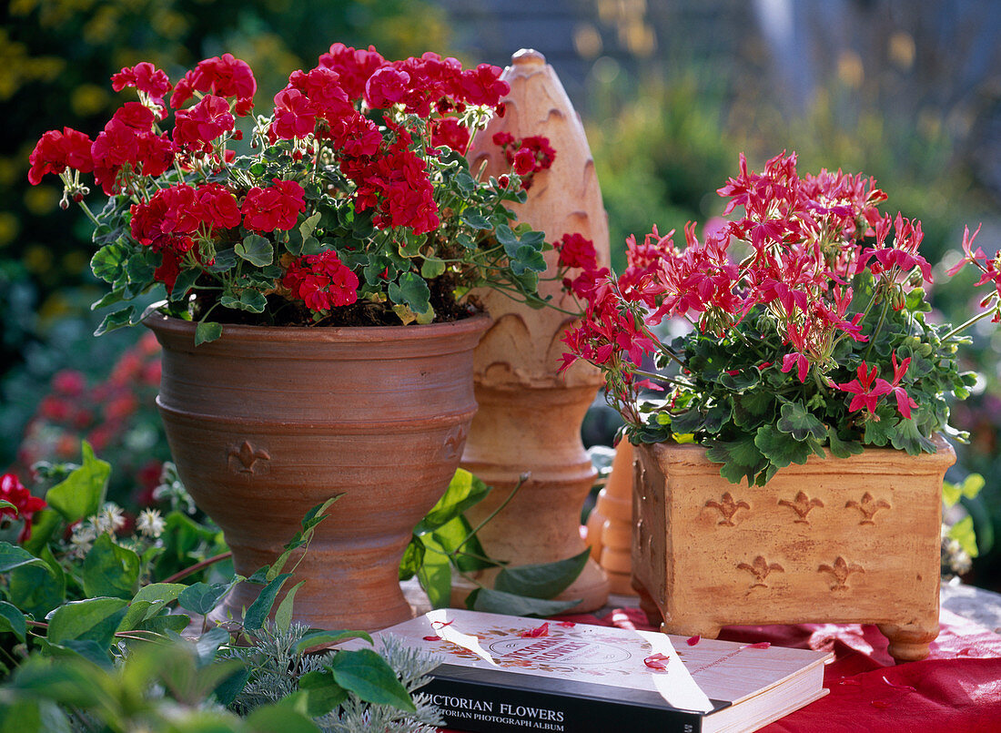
Question: What distance separates the square terracotta planter at <792, 543> from the camera (centimeters)? Return JSON.
Answer: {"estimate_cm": 126}

Question: I'd like the distance from the camera to the terracotta pot at <320, 448>. (in centimeters) Return JSON.
Answer: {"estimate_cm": 123}

Question: From where this photo was taken, how far away is the ivy-leaved pelargonium at <780, 328> (centimeters)? Return JSON.
Answer: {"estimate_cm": 121}

Question: i need the depth for the pot rim at <318, 333>
(in centimeters) Return JSON.
Answer: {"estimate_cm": 121}

Question: Estimate depth: the surface at <57, 160>. (in centimeters) Return JSON.
Answer: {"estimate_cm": 123}

